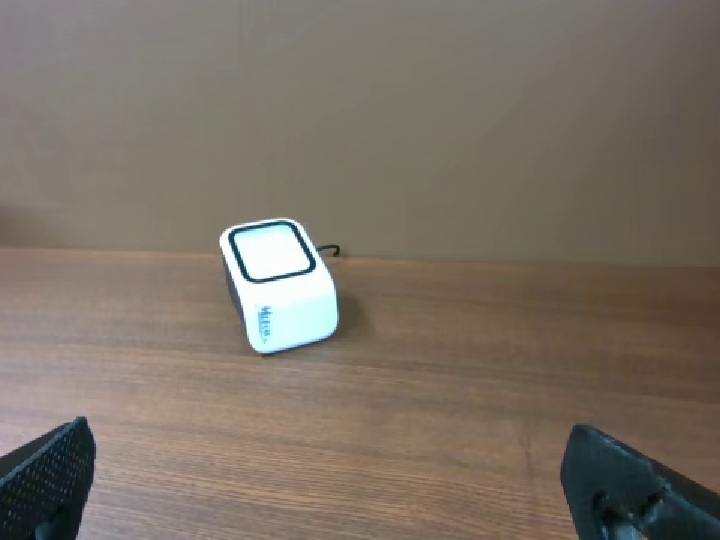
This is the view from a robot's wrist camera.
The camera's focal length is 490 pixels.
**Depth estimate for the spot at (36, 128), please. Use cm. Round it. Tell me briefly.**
From the viewpoint of this photo, the spot at (36, 128) is 62 cm away.

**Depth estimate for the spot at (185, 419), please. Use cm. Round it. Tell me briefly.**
From the viewpoint of this photo, the spot at (185, 419) is 37 cm away.

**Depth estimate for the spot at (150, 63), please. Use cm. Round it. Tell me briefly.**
From the viewpoint of this photo, the spot at (150, 63) is 56 cm away.

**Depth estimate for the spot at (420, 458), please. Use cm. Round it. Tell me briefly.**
From the viewpoint of this photo, the spot at (420, 458) is 34 cm away.

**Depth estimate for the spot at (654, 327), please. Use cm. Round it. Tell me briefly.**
From the viewpoint of this photo, the spot at (654, 327) is 48 cm away.

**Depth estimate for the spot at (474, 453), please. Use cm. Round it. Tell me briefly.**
From the viewpoint of this photo, the spot at (474, 453) is 34 cm away.

